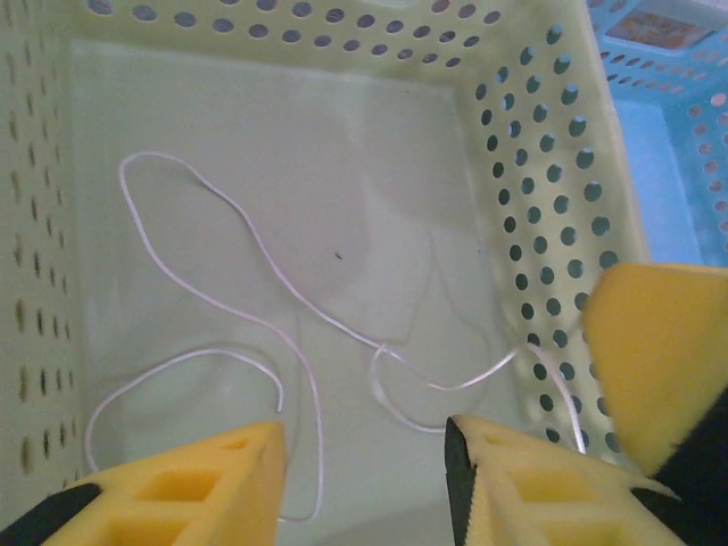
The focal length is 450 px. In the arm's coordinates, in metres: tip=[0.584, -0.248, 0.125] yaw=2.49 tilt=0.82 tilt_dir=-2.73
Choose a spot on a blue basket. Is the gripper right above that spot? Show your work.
Blue basket: at (663, 46)
Going straight down, the gripper lands at: (255, 414)
Offset right in the image ≈ 0.227 m
Offset up in the image ≈ 0.211 m
Image right, in the arm's axes = (cos(yaw), sin(yaw)) = (cos(2.49), sin(2.49)) = (-0.795, 0.606)
Image up, in the arm's axes = (-sin(yaw), cos(yaw)) = (-0.606, -0.795)
Move = offset right × image right + offset up × image up = 0.227 × (-0.795, 0.606) + 0.211 × (-0.606, -0.795) = (-0.308, -0.030) m
Target = tip + move = (0.584, -0.248) + (-0.308, -0.030) = (0.276, -0.278) m
Distance to move = √((-0.308)² + (-0.030)²) = 0.309 m
Lined up (within 0.02 m)? 0.309 ≥ 0.02, so no
